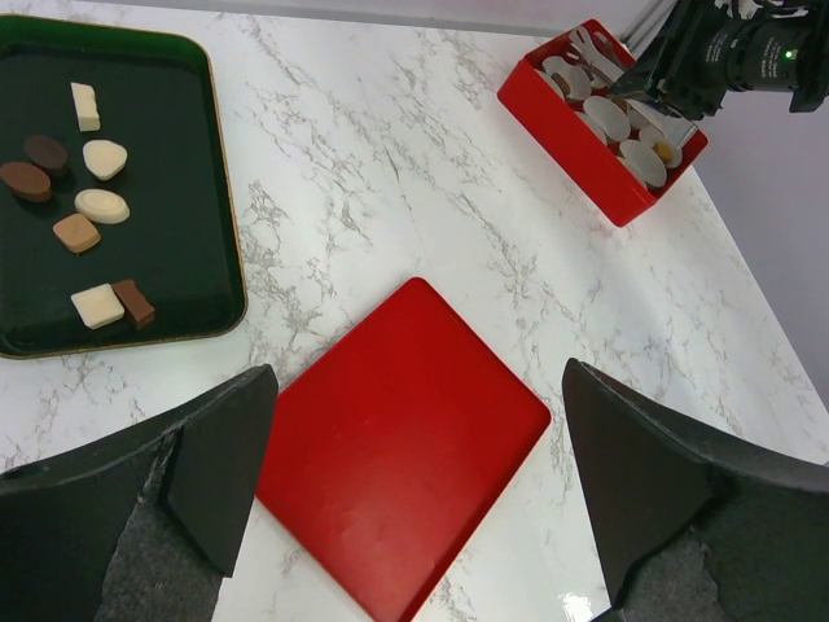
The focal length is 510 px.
For a narrow frame that holds only half the photo, left or right, which half should go in so the dark green tray located at (176, 245) is included?
Left.

If the camera rolled a full turn around its lens axis, which side of the image would the dark green tray located at (176, 245) be on, left or right?
Left.

